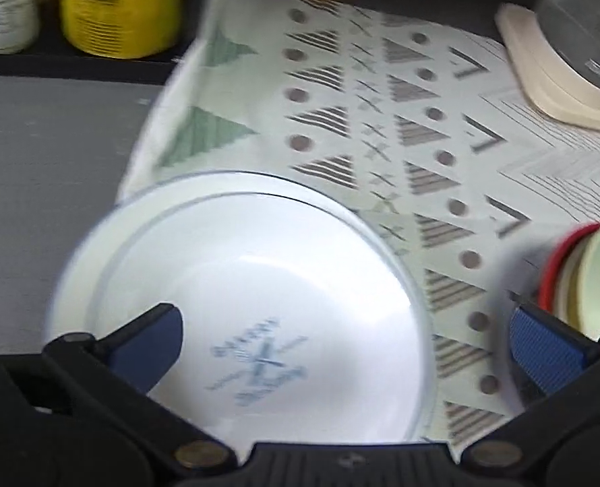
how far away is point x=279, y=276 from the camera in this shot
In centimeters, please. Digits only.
29.4
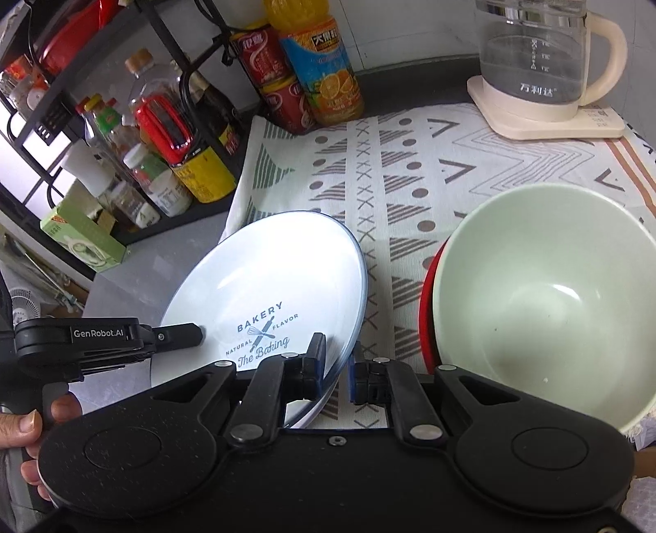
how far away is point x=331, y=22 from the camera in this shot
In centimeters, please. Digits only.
28.9
